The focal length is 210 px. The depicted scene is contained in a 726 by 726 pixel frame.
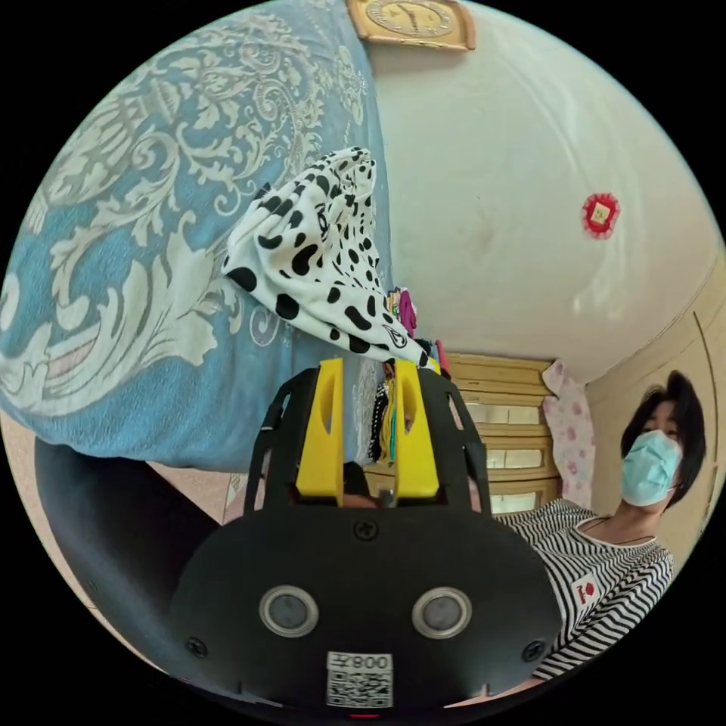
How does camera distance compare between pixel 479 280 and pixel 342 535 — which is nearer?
pixel 342 535

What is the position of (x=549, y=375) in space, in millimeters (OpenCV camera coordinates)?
(2635, 82, 2377)

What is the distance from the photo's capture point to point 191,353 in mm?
137

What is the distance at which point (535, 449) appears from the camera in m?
2.170

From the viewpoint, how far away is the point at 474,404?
253.1 centimetres

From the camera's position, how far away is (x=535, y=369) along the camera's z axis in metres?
2.481

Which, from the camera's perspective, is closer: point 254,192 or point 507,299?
point 254,192

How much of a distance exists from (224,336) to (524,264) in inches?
81.41

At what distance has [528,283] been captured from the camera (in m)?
1.518

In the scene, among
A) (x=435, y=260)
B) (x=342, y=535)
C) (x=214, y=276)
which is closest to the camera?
(x=342, y=535)

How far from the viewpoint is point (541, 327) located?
1.981 m

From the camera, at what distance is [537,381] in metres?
2.414

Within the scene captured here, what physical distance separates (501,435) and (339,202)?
2.912m

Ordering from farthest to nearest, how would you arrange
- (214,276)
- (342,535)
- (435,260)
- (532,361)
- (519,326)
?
(532,361) → (519,326) → (435,260) → (214,276) → (342,535)

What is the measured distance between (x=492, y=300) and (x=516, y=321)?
0.496m

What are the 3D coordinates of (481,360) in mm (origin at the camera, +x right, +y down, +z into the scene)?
(1601, -131, 2702)

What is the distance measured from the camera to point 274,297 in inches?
8.96

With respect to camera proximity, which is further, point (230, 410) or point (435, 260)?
point (435, 260)

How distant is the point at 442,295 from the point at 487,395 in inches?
57.82

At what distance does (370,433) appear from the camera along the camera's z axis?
120.1 cm

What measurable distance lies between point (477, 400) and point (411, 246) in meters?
2.014

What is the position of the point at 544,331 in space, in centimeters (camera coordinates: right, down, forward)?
(218.7, -46.5, 202.8)

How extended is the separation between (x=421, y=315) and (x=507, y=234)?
1249 mm
